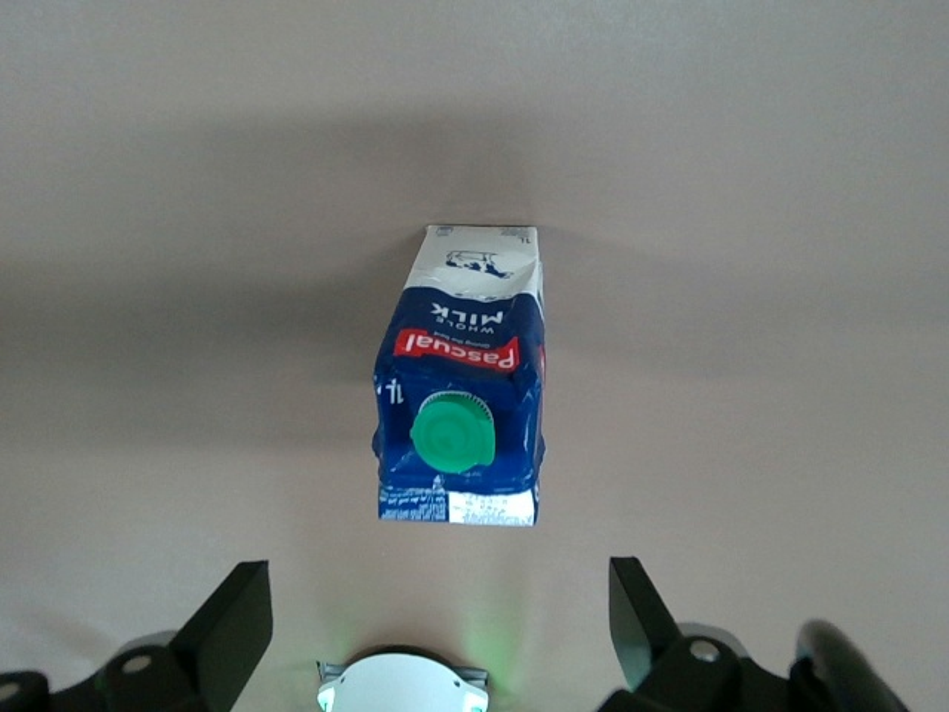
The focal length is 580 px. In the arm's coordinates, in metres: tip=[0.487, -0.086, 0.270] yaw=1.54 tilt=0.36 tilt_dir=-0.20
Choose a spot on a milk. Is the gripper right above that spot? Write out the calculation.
Milk: at (458, 393)
Going straight down, the gripper lands at: (459, 430)
Error right in the image ≈ -0.001 m
Error up in the image ≈ 0.009 m
Image right, in the arm's axes = (cos(yaw), sin(yaw)) = (cos(1.54), sin(1.54)) = (0.031, 1.000)
Image up, in the arm's axes = (-sin(yaw), cos(yaw)) = (-1.000, 0.031)
Move = error right × image right + error up × image up = -0.001 × (0.031, 1.000) + 0.009 × (-1.000, 0.031) = (-0.009, -0.001) m
Target = tip + move = (0.487, -0.086) + (-0.009, -0.001) = (0.478, -0.087) m
Distance to move = √((-0.009)² + (-0.001)²) = 0.009 m
Lined up (within 0.02 m)? 0.009 < 0.02, so yes
